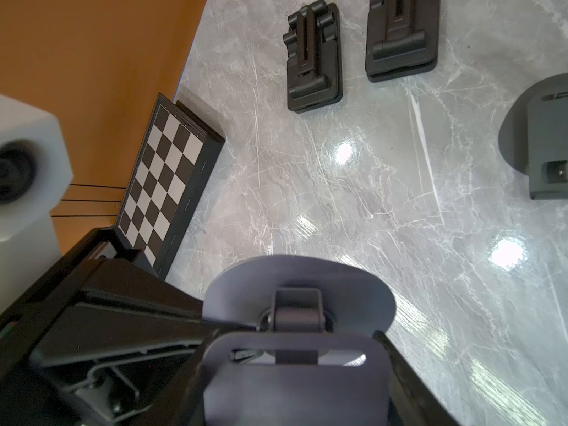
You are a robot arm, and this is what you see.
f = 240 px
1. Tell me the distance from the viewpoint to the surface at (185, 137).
roughly 15.7 inches
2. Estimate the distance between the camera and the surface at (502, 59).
roughly 8.1 inches
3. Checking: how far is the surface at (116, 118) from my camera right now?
roughly 19.5 inches
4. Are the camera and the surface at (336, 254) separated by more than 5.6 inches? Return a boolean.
true
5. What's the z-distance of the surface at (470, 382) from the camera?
roughly 8.7 inches
